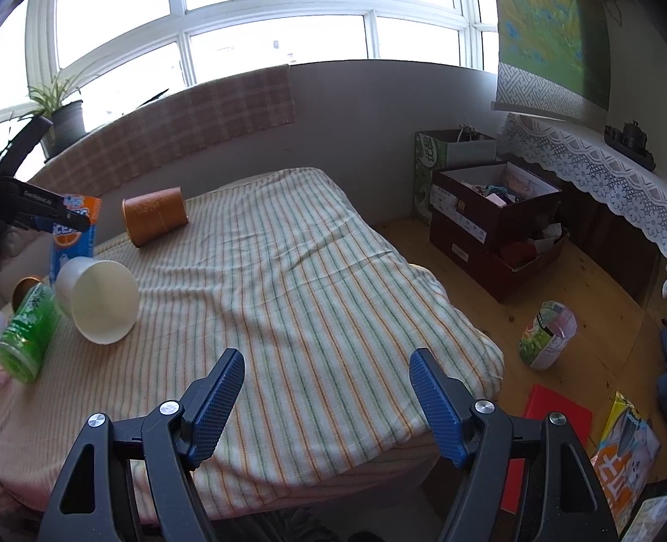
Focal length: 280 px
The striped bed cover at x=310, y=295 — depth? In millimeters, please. 210
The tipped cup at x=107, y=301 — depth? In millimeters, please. 180
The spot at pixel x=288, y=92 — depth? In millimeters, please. 440
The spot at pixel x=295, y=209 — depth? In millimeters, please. 319
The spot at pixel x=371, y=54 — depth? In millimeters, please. 1074
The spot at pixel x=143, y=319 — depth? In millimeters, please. 210
